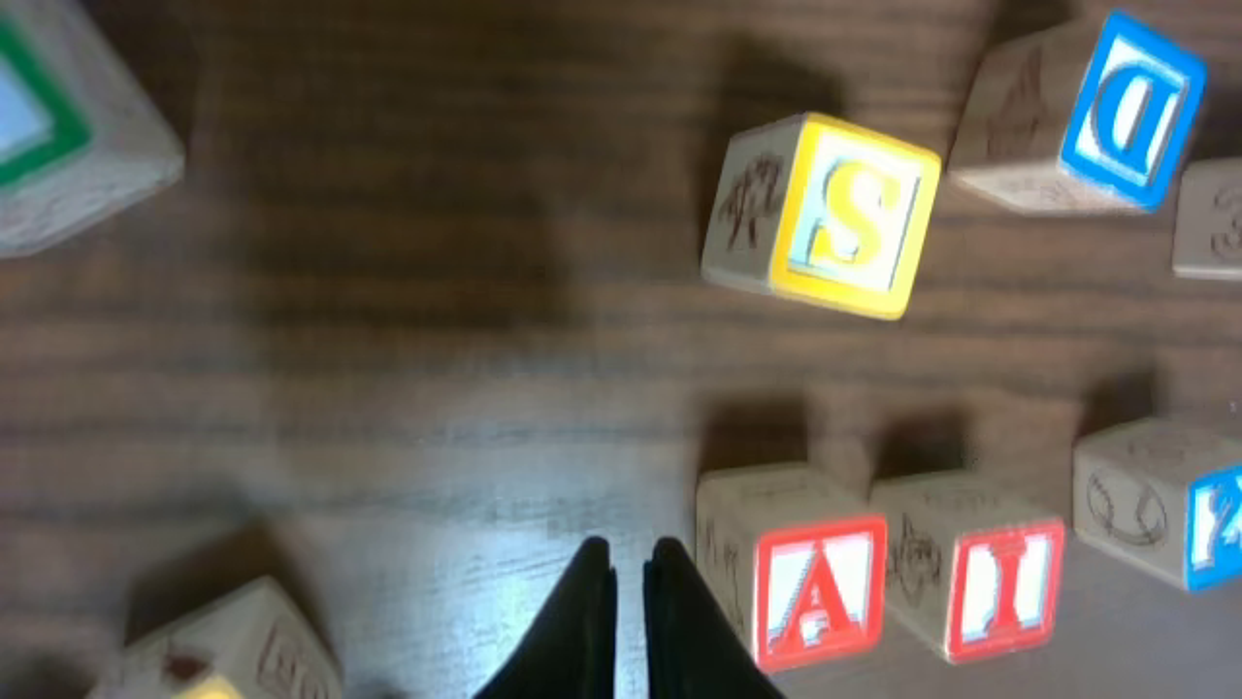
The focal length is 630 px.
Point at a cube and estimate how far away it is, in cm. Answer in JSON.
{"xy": [977, 550], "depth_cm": 13.4}
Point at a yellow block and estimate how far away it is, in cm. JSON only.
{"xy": [864, 177], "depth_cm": 11.1}
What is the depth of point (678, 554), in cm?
8.8
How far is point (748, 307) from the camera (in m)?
0.142
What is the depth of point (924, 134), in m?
0.146
